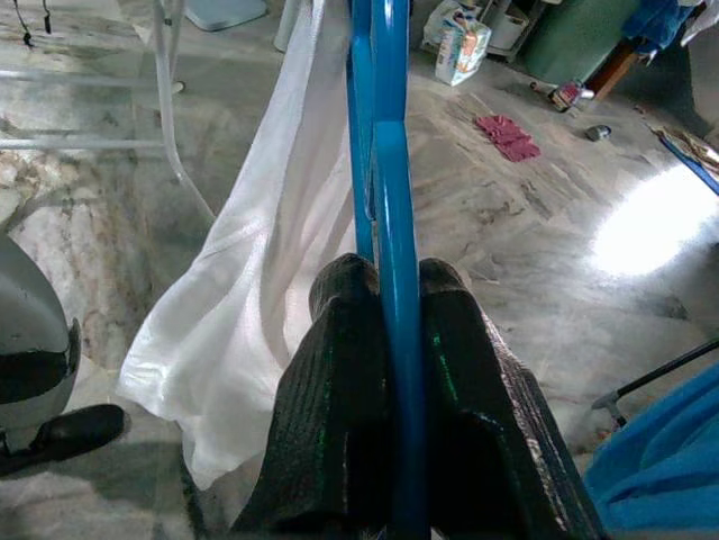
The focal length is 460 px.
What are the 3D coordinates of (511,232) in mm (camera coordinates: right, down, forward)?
(477, -106, 1431)

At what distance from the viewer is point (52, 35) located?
4.283 ft

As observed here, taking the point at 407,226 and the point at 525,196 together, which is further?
the point at 525,196

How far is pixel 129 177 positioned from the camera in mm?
1071

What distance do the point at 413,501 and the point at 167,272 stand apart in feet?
3.203

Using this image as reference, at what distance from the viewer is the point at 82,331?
0.836m

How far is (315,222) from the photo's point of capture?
164mm

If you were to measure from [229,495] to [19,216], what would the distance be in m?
0.705

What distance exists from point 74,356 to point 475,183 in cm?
130.6

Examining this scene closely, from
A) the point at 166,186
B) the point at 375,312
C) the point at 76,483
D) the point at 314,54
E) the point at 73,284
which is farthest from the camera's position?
the point at 166,186

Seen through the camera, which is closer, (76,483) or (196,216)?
(76,483)

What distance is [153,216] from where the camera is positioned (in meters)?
1.023

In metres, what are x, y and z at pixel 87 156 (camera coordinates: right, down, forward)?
(-0.642, -0.257, 1.069)

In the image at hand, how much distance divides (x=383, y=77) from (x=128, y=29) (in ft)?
5.582

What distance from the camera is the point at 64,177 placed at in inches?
40.12

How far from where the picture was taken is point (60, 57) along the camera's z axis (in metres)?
1.257

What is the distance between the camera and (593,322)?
4.285 feet

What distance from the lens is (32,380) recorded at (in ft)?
1.412

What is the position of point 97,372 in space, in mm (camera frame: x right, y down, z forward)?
(-460, 187, 796)

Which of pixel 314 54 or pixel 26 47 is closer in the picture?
pixel 314 54

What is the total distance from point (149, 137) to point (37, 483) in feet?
2.673

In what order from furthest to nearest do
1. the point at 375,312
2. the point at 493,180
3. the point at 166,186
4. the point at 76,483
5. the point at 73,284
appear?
the point at 493,180
the point at 166,186
the point at 73,284
the point at 76,483
the point at 375,312

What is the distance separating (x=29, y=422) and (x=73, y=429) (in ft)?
0.776
